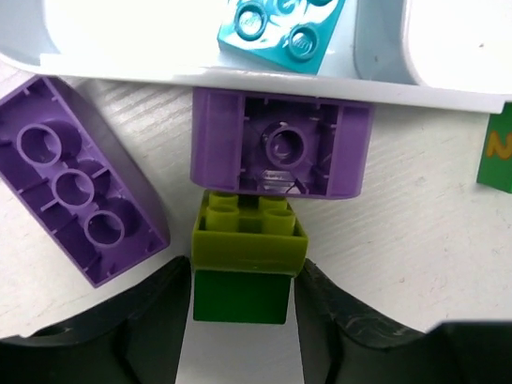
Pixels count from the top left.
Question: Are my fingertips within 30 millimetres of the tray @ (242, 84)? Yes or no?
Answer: No

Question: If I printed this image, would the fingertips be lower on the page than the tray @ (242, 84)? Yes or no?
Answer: Yes

